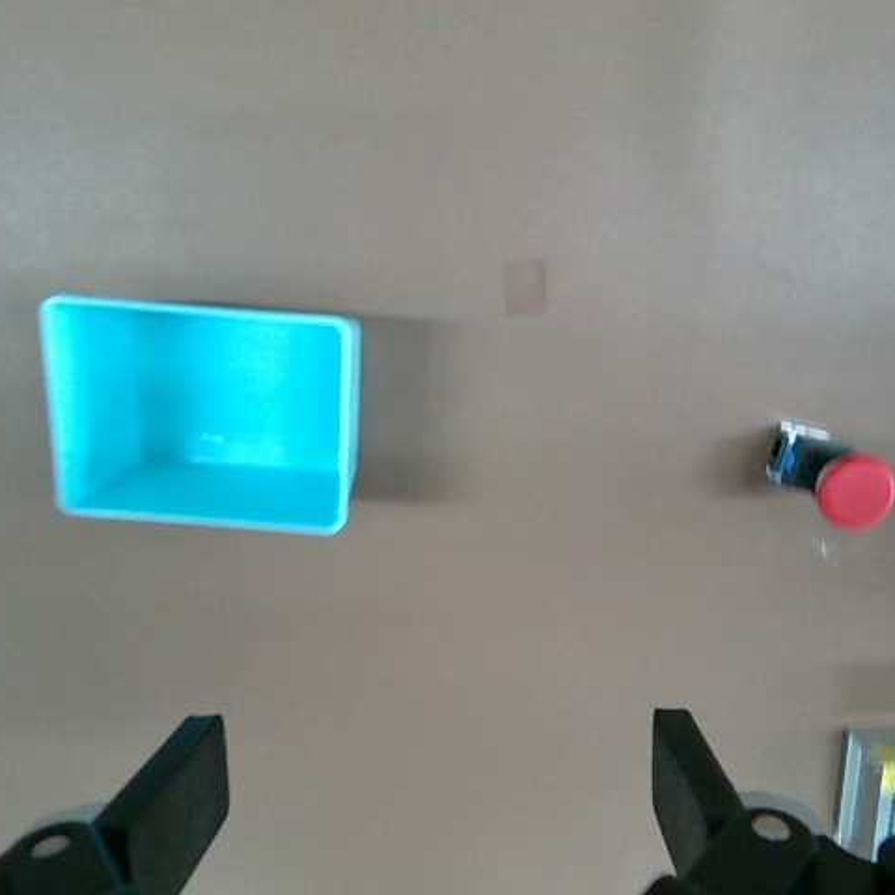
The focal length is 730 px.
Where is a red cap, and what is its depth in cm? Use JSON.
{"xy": [858, 485], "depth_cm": 35.7}
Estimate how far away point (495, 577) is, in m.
0.452
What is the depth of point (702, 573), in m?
0.452
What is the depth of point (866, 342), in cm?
41.1
